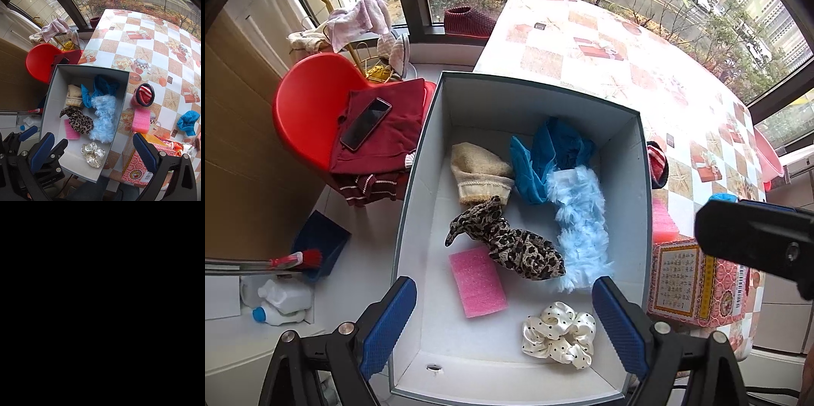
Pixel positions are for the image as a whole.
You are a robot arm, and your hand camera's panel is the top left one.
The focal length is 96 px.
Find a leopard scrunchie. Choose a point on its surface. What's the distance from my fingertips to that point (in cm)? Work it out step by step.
Where the fingertips would meet: pixel (94, 131), depth ≈ 12.9 cm
Leopard scrunchie: pixel (80, 120), depth ≈ 27.0 cm
Ahead = object depth - fingertip depth = 27.0 - 12.9 = 14.1 cm
Right of the fingertips ≈ -3.9 cm
Down from the fingertips ≈ 0.7 cm
Distance = sqrt(ahead^2 + right^2 + down^2) = sqrt(14.1^2 + (-3.9)^2 + 0.7^2) = 14.6 cm
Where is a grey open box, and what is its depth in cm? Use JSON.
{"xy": [46, 108], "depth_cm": 25.6}
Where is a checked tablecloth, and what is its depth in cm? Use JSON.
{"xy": [162, 46], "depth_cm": 24.1}
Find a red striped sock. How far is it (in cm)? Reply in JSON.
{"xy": [144, 95], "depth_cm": 21.2}
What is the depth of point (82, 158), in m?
0.297
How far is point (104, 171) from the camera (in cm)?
27.4
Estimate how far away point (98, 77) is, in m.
0.259
